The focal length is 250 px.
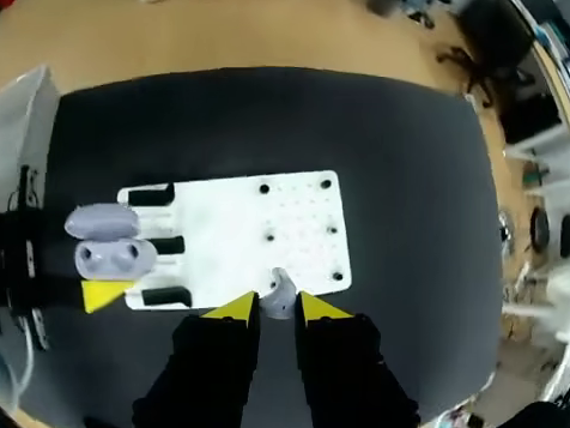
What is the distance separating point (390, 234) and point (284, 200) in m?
0.16

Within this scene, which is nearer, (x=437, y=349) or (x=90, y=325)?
(x=90, y=325)

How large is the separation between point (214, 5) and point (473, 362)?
203.5 cm

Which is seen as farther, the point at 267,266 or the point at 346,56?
the point at 346,56

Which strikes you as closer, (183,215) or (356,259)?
(183,215)

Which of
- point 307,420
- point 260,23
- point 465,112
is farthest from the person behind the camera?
point 260,23

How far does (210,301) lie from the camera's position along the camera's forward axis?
0.29m

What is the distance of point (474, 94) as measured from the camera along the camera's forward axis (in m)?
1.40

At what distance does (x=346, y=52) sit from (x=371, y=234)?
1.38m

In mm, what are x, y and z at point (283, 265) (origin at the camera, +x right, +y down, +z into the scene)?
(-2, 64, 309)

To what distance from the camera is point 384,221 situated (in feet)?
1.13

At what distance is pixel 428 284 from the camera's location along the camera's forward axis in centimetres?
34.4

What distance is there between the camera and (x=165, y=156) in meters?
0.31

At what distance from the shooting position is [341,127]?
1.161 ft

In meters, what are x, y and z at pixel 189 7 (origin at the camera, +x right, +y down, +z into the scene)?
(-0.628, -1.329, 1.153)

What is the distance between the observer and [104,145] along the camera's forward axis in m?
0.30

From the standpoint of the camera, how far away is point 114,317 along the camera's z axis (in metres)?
0.27

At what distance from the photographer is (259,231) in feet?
1.02

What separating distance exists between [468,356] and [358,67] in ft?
4.79

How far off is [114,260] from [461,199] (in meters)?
0.49

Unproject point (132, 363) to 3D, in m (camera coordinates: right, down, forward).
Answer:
(-0.214, 0.214, 0.263)

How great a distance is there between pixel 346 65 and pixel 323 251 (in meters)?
1.32

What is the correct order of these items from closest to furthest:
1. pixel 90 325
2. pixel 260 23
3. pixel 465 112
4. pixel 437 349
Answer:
pixel 90 325
pixel 437 349
pixel 465 112
pixel 260 23
